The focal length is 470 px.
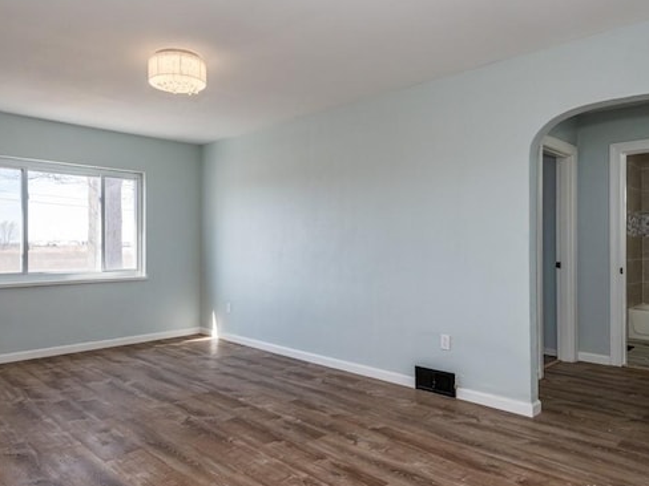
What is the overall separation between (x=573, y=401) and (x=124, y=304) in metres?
4.59

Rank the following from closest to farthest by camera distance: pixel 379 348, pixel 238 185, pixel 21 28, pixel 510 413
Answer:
pixel 21 28 < pixel 510 413 < pixel 379 348 < pixel 238 185

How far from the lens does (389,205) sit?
412 cm

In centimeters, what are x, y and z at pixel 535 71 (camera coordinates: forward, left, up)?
(330, -143, 117)

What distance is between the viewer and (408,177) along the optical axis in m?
3.99

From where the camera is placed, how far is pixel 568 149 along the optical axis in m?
4.68

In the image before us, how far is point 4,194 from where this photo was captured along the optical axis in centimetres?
459

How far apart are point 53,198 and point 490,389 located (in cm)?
462

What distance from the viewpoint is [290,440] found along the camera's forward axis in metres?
2.87

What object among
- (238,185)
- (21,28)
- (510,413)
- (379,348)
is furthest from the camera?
(238,185)

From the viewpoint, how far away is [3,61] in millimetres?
3177

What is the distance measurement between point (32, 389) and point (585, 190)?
17.5ft

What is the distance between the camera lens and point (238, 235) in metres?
5.67

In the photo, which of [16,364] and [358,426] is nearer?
[358,426]

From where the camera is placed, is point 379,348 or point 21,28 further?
point 379,348

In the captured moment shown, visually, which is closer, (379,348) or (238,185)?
(379,348)

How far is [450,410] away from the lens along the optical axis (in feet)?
11.2

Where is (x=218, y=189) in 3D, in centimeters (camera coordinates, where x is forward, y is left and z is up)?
(593, 135, 69)

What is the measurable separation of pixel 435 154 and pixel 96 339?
4.13 meters

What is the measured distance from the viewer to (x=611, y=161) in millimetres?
4635

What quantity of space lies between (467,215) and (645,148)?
2092 mm

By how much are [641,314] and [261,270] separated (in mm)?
4602

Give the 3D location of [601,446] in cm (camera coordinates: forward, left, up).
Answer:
(284, -159, -117)
